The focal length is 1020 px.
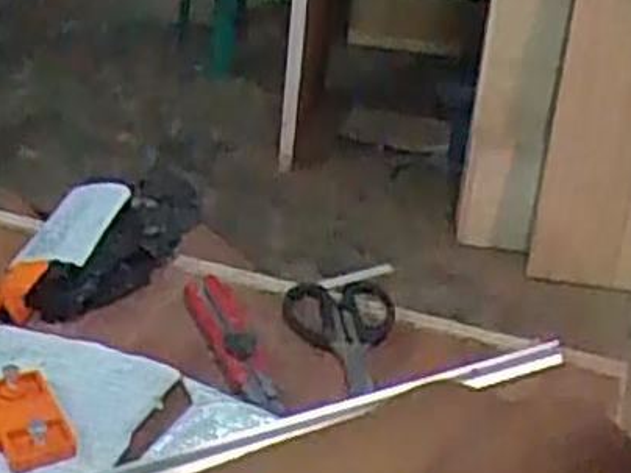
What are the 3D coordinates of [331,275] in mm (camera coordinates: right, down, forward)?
(39, 93, 2404)

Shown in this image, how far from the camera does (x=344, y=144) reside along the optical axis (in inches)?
109.82

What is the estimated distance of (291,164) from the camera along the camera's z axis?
2746 mm

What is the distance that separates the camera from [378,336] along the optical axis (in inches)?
28.08

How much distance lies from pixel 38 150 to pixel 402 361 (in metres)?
2.189

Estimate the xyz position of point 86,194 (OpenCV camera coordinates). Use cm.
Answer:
(-17.2, -3.2, 76.4)

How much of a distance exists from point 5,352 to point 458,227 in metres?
2.167

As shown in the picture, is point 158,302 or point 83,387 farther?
point 158,302

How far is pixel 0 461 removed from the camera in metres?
0.566

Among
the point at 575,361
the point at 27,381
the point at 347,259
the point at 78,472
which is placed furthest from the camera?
the point at 347,259

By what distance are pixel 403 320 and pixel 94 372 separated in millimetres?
225

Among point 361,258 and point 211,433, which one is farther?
point 361,258

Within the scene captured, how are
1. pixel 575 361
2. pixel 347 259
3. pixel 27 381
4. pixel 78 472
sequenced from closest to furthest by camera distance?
pixel 78 472
pixel 27 381
pixel 575 361
pixel 347 259

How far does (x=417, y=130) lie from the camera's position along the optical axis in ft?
9.472

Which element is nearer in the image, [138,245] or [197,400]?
[197,400]

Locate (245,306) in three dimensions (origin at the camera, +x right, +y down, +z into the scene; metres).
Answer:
(-0.049, 0.050, 0.720)

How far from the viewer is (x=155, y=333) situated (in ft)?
2.323

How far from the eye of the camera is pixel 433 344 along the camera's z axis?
715 millimetres

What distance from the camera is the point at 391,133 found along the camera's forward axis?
280.4cm

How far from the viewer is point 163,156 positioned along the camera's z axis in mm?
2758

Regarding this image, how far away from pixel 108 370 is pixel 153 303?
0.093 m

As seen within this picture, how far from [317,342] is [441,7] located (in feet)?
6.666

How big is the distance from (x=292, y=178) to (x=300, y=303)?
223.7 cm
